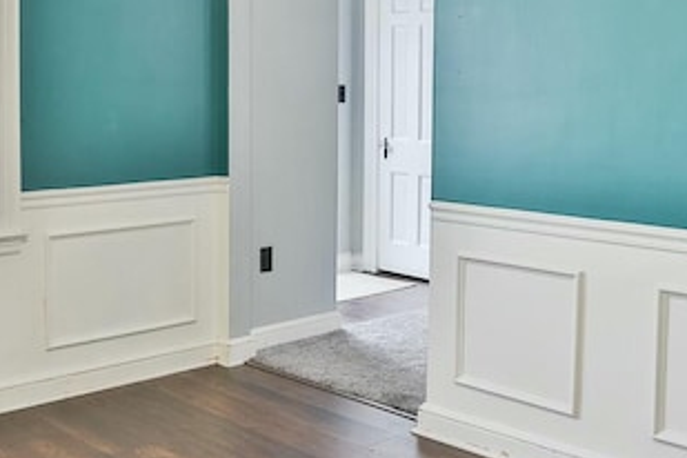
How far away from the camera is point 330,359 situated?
4781 mm

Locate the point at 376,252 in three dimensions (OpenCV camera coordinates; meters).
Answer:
(0.22, 0.15, 6.83)

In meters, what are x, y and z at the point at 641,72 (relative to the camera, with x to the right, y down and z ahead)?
(0.94, -0.50, 3.22)

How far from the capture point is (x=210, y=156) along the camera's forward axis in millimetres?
4601

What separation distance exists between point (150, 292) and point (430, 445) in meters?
1.44

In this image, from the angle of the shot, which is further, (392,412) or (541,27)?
(392,412)

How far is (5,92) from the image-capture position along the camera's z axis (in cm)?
373

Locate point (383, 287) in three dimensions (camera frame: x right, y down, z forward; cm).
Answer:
(24, 36, 635)

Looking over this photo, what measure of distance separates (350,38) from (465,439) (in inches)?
143

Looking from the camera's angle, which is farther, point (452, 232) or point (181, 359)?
point (181, 359)

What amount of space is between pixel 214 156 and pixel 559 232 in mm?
1799

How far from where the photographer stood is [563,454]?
3521mm

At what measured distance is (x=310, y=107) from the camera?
4.96 meters

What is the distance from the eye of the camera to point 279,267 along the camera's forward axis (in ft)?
16.3

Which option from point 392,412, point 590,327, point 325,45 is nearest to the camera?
point 590,327

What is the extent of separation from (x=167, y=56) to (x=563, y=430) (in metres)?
2.26

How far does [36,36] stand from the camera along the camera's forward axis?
3.87 metres

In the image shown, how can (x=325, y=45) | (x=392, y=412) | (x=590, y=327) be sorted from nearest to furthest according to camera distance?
(x=590, y=327) < (x=392, y=412) < (x=325, y=45)

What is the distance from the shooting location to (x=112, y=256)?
4.26m

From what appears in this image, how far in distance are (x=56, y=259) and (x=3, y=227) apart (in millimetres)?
306

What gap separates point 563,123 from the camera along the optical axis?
342 cm

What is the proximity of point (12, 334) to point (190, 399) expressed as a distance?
31.1 inches

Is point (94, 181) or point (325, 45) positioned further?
point (325, 45)
